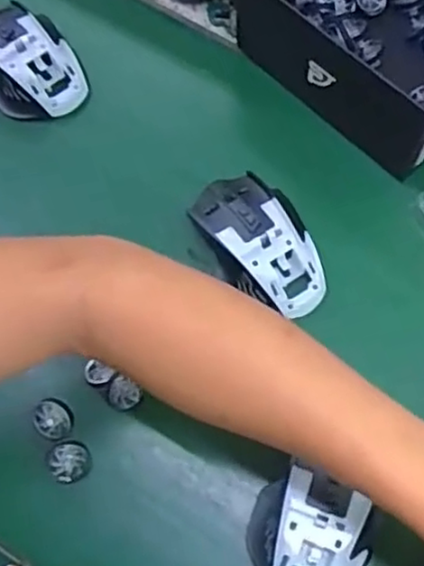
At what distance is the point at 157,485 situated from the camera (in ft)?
1.483

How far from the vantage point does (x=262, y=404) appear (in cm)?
32.4

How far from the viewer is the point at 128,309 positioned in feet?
1.109

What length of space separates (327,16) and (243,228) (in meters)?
0.201

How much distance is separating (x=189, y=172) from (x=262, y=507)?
26.0 cm

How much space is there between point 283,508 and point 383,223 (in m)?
0.221

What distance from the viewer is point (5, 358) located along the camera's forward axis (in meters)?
0.335

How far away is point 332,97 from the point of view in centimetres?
51.4

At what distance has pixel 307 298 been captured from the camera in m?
0.481

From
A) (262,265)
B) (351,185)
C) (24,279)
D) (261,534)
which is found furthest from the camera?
(351,185)

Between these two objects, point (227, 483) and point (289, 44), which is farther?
point (289, 44)

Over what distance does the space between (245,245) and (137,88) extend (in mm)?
186

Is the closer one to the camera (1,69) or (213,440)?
(213,440)

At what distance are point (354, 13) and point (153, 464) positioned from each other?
0.387 m

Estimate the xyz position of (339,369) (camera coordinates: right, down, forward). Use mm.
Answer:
(64, 43, 340)

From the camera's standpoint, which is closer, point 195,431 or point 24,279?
point 24,279

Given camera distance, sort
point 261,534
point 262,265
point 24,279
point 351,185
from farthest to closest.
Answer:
1. point 351,185
2. point 262,265
3. point 261,534
4. point 24,279

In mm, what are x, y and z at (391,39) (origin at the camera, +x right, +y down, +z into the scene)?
(148, -201, 551)

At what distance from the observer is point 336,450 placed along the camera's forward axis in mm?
319

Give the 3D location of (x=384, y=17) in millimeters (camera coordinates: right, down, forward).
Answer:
(145, -223, 562)

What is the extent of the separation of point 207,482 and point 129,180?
0.789 feet

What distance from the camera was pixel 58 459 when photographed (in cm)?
44.2

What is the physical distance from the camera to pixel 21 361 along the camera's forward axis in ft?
1.124
